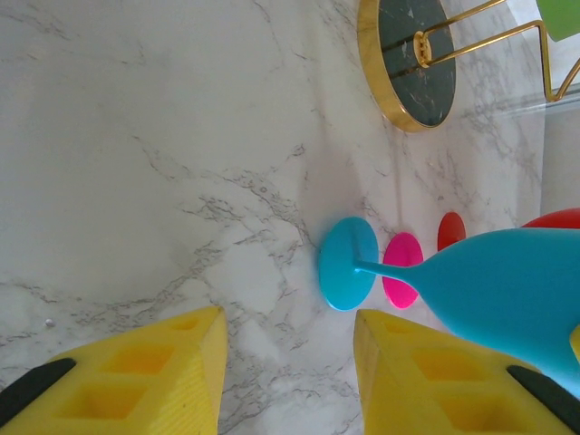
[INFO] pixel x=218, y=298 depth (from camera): 8 inches
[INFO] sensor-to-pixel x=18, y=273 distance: 6 inches
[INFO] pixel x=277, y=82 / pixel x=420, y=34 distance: 7 inches
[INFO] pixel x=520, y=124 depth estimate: 24 inches
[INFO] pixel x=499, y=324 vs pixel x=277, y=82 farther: pixel x=277, y=82
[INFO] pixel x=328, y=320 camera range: 11 inches
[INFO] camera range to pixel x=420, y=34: 13 inches
